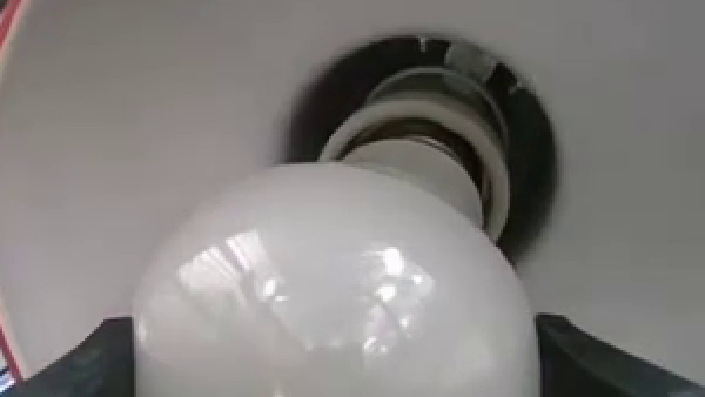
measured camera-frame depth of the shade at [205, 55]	144 millimetres.
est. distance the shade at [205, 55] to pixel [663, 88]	81 millimetres.
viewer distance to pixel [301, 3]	142 millimetres.
